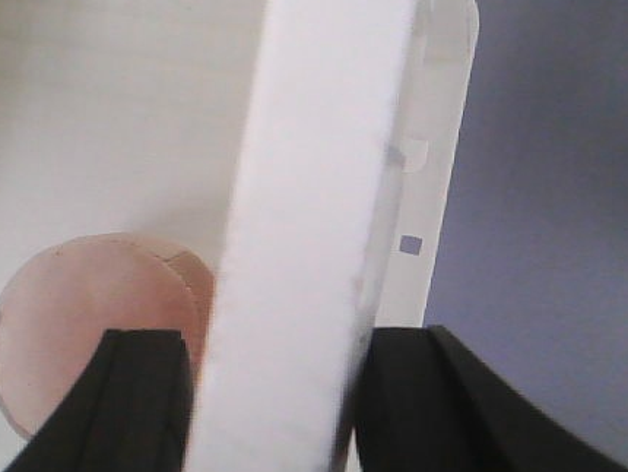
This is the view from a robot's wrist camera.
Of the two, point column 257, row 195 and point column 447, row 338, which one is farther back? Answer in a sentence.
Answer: As for point column 257, row 195 and point column 447, row 338, the farther away is point column 447, row 338.
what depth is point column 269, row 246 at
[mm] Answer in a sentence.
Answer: The distance between the lens and point column 269, row 246 is 80 mm.
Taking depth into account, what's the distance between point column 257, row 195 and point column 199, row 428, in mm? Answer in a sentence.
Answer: A straight line from point column 257, row 195 to point column 199, row 428 would be 26 mm long.
